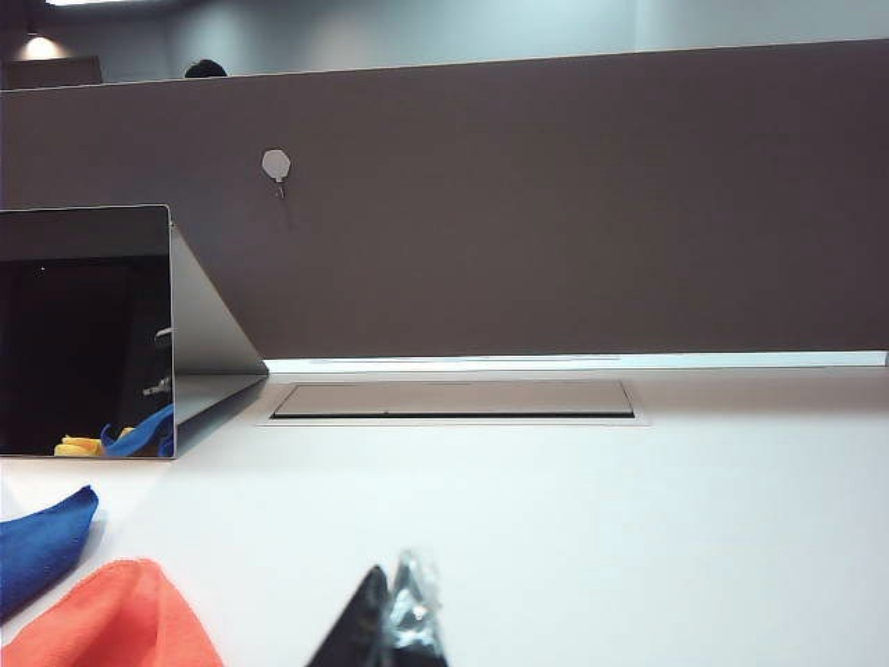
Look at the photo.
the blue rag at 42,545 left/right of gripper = Left
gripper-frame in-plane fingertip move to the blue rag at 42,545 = 27 centimeters left; 26 centimeters down
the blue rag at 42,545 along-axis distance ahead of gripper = 22 centimeters
